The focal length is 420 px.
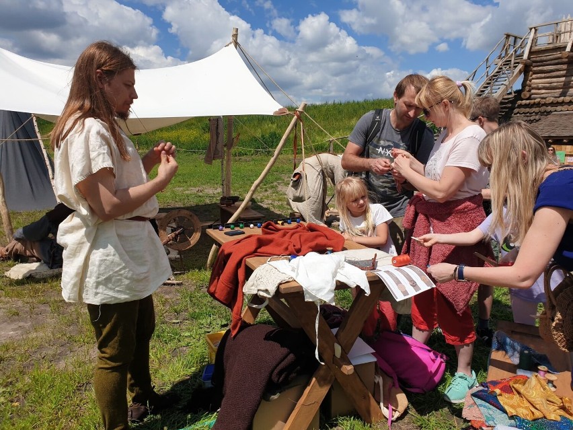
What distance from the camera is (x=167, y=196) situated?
10.8 meters

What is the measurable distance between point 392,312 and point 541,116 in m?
13.9

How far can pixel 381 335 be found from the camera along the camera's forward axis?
9.71 feet

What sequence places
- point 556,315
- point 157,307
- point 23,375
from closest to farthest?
1. point 556,315
2. point 23,375
3. point 157,307

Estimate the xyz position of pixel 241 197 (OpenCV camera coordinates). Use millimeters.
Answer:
(-1117, -437, 10422)

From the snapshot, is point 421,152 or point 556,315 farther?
point 421,152

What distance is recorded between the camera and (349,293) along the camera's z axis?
14.6 ft

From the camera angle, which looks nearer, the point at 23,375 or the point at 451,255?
the point at 451,255

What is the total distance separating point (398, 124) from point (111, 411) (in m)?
2.68

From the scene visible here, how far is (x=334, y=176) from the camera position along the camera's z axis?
5848 mm

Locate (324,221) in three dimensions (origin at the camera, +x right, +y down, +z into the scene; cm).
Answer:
(53, 8, 578)

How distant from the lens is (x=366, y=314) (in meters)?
2.28

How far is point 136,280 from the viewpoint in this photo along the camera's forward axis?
6.57 feet

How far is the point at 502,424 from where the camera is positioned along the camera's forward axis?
198 centimetres

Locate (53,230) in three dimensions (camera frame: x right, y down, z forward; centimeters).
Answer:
(-296, 20, 531)

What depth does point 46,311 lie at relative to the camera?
425 cm

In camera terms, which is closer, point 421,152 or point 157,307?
point 421,152

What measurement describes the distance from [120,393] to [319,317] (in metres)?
1.05

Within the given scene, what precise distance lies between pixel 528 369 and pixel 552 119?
528 inches

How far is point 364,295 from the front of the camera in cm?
222

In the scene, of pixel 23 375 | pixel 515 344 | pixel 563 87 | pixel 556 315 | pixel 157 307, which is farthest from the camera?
pixel 563 87

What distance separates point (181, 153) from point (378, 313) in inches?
713

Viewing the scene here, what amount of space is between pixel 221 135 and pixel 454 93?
18.7 feet
